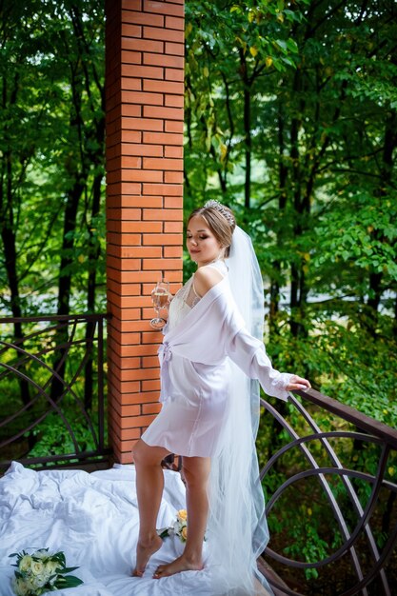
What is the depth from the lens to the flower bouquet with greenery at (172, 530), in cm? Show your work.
Opposite edges: (183, 509), (183, 542)
Actual size parallel to the image plane ≈ 16.5 cm
Apparent size = 542 - 509 = 33 px
Focal length ≈ 540 px
Distance from the camera = focal length × actual size / apparent size = 540 × 16.5 / 33 = 270.0 cm
